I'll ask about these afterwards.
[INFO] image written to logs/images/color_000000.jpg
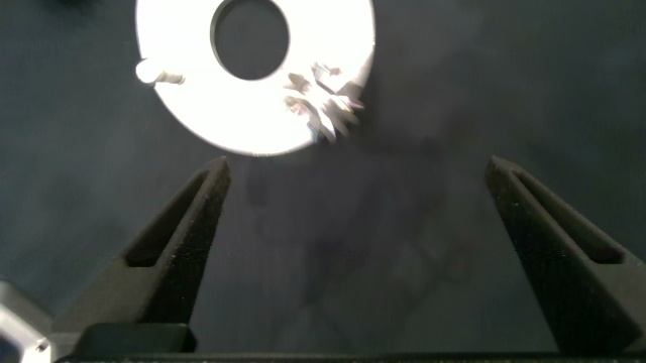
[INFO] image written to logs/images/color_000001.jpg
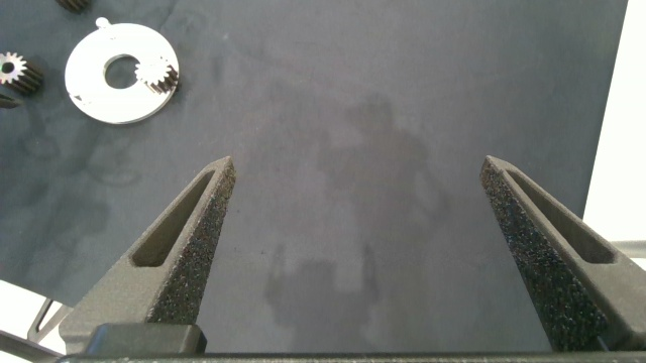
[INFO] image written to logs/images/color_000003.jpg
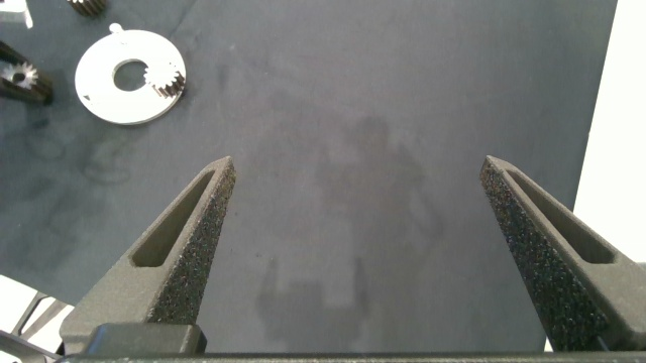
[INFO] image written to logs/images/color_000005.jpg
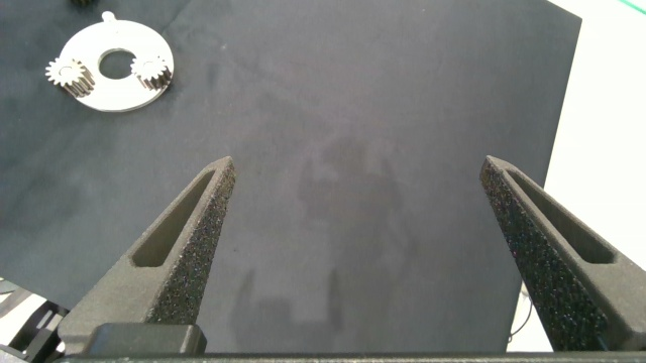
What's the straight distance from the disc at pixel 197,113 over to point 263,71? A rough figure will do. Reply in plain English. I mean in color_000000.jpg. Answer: roughly 5 cm
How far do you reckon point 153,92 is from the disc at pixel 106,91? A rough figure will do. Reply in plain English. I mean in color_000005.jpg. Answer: 6 cm or so.
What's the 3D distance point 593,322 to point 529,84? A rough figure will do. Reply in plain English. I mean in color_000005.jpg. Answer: About 60 cm, straight-line.
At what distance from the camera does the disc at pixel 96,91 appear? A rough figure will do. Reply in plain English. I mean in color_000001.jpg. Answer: 42 cm.
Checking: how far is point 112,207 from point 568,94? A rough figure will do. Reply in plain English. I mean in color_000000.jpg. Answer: approx 33 cm
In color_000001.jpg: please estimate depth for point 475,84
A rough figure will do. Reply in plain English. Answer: It's roughly 45 cm from the lens.
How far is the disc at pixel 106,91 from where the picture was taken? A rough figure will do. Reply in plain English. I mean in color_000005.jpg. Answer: 43 cm or so.
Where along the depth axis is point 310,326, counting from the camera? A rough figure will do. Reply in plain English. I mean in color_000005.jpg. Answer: Approximately 39 cm.
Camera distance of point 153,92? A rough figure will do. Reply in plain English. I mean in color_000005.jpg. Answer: About 44 cm from the camera.
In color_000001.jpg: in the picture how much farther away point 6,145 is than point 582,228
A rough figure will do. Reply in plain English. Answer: 32 cm.
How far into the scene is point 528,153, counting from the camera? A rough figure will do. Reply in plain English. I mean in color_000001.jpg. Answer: Depth: 44 cm.
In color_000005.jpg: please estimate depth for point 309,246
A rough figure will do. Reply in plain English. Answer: 42 cm, roughly.
